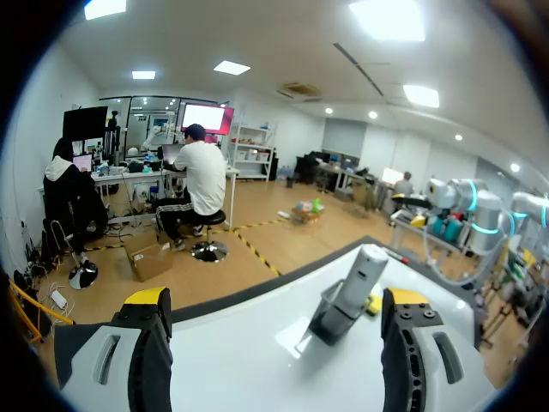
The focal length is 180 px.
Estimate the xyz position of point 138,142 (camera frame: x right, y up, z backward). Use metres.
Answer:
(-3.984, 1.975, -3.734)

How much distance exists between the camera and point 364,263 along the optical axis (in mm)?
224

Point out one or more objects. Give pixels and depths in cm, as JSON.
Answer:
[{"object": "probe", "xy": [361, 273], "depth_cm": 22.9}]

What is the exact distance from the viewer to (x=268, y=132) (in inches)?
191.43

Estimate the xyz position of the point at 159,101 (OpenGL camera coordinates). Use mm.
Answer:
(-3448, 3190, -3651)

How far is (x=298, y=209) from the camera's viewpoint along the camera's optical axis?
2754 mm

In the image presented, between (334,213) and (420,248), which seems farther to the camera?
(334,213)

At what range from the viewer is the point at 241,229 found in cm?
227.8

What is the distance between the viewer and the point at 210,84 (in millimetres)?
3674

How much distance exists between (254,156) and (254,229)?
2904 millimetres

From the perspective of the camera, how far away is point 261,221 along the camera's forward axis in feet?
8.505

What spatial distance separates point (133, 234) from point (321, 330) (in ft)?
6.935

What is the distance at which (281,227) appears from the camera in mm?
2563

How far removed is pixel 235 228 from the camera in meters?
2.268

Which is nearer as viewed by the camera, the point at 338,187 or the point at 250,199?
the point at 250,199

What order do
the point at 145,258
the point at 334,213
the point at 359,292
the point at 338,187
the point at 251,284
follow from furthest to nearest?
1. the point at 338,187
2. the point at 334,213
3. the point at 251,284
4. the point at 145,258
5. the point at 359,292

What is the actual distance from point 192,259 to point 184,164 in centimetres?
87.3

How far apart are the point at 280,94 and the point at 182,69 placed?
2677 millimetres
